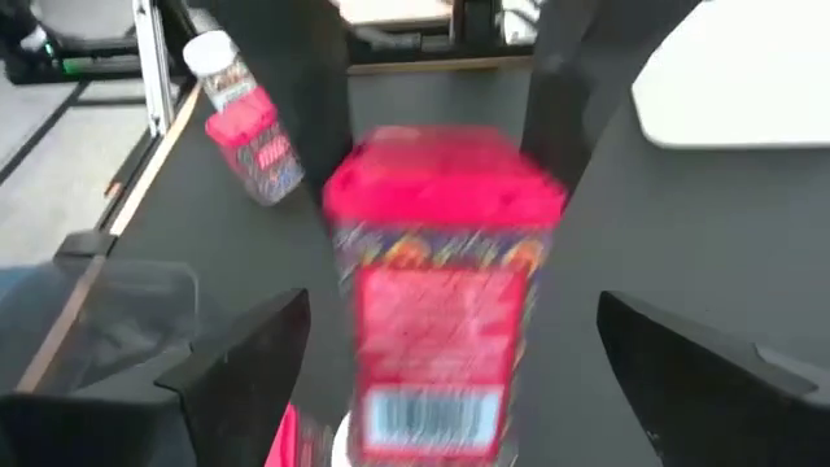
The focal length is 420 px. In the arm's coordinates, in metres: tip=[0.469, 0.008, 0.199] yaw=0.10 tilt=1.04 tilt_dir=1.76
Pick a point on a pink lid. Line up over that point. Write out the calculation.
Pink lid: pixel (424, 175)
Where the gripper would land: (456, 306)
Gap right in the picture ≈ -0.003 m
Gap up in the picture ≈ 0.007 m
Picture right, in the arm's axes = (cos(yaw), sin(yaw)) = (cos(0.10), sin(0.10)) = (0.995, 0.100)
Picture up, in the arm's axes = (-sin(yaw), cos(yaw)) = (-0.100, 0.995)
Move = gap right × picture right + gap up × picture up = -0.003 × (0.995, 0.100) + 0.007 × (-0.100, 0.995) = (-0.004, 0.007) m
New position = tip + move = (0.469, 0.008) + (-0.004, 0.007) = (0.465, 0.015) m
Length of the move = √((-0.004)² + 0.007²) = 0.008 m
Lined up already (within 0.02 m)? 0.008 < 0.02, so yes
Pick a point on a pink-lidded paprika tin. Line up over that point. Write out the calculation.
Pink-lidded paprika tin: pixel (249, 135)
Where the gripper would land: (456, 306)
Gap right in the picture ≈ -0.164 m
Gap up in the picture ≈ 0.226 m
Picture right, in the arm's axes = (cos(yaw), sin(yaw)) = (cos(0.10), sin(0.10)) = (0.995, 0.100)
Picture up, in the arm's axes = (-sin(yaw), cos(yaw)) = (-0.100, 0.995)
Move = gap right × picture right + gap up × picture up = -0.164 × (0.995, 0.100) + 0.226 × (-0.100, 0.995) = (-0.186, 0.208) m
New position = tip + move = (0.469, 0.008) + (-0.186, 0.208) = (0.283, 0.216) m
Length of the move = √((-0.186)² + 0.208²) = 0.279 m
Lined up already (within 0.02 m)? 0.279 ≥ 0.02, so no
